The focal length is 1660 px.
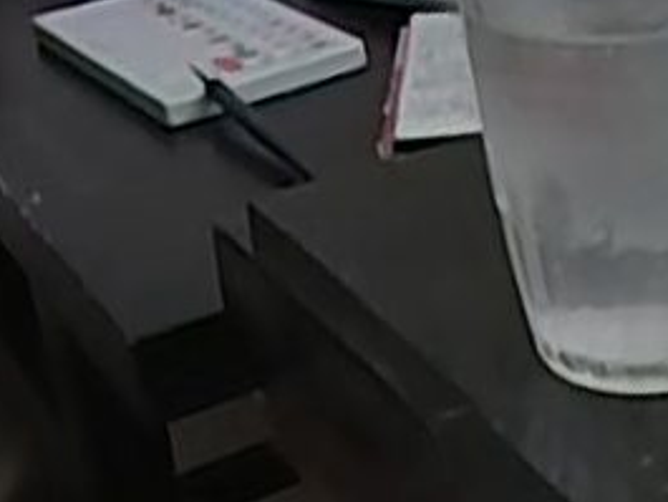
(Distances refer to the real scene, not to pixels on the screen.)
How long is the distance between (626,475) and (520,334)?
1.58 inches

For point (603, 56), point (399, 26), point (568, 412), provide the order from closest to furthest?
1. point (603, 56)
2. point (568, 412)
3. point (399, 26)

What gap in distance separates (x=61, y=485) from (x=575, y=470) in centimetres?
52.0

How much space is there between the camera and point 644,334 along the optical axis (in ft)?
1.06

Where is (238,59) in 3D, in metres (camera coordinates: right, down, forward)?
(-0.040, -0.081, 0.714)

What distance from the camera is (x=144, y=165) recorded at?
2.320ft

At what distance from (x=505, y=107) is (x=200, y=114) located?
15.43 inches

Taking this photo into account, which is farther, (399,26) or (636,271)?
(399,26)

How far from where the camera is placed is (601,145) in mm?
308

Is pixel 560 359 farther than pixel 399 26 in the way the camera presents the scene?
No

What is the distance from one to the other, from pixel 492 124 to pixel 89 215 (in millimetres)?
408

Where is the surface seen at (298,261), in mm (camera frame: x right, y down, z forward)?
(-9, 3, 416)

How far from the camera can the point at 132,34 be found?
31.53 inches

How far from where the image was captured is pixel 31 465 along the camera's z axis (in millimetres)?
796

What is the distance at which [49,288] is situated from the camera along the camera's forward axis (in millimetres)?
604

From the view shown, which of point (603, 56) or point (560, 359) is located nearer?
point (603, 56)

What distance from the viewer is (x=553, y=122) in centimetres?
31.1

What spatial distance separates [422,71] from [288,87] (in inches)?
3.02

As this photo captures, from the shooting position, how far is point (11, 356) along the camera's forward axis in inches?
31.61

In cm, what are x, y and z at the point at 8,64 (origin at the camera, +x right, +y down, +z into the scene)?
(-16.0, -9.2, 84.4)

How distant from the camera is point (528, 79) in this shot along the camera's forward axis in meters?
0.31

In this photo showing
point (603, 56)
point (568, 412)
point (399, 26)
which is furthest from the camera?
point (399, 26)

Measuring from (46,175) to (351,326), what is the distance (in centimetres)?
37.6
